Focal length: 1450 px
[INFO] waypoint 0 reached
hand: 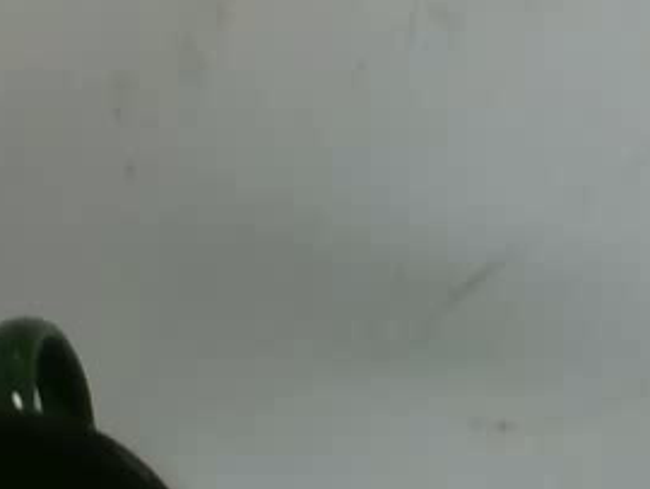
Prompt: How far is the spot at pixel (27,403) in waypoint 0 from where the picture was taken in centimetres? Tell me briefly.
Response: 30.8 cm or so.

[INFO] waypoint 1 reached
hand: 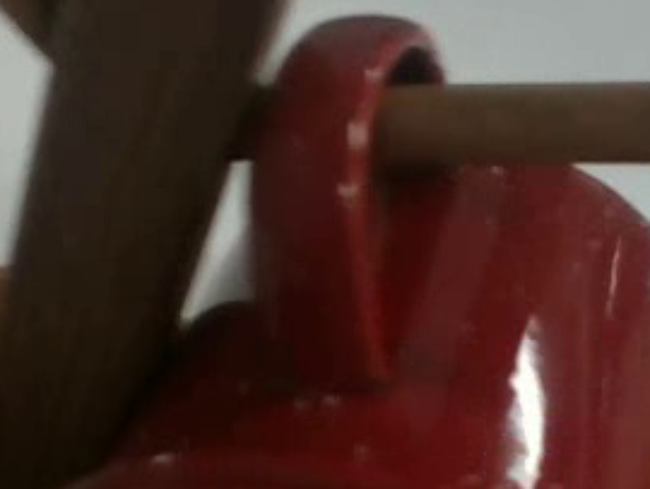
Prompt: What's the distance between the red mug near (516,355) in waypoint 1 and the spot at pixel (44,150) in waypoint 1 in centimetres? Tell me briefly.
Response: Approximately 6.8 cm.

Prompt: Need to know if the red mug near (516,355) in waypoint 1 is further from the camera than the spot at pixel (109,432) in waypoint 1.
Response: no

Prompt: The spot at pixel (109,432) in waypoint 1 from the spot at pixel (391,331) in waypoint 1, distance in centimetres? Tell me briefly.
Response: Roughly 7.1 cm in a straight line.

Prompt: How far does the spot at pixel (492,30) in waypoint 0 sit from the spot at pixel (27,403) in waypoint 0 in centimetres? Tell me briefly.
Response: About 15.9 cm.

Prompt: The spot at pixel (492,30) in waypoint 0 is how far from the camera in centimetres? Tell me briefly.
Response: The spot at pixel (492,30) in waypoint 0 sits about 38.6 cm away.

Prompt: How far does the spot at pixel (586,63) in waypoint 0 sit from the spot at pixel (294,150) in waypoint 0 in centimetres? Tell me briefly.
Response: 7.9 cm or so.

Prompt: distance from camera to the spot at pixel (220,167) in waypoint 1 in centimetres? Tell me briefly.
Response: 19.3 cm from the camera.

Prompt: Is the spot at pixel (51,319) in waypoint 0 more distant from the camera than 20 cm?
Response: yes

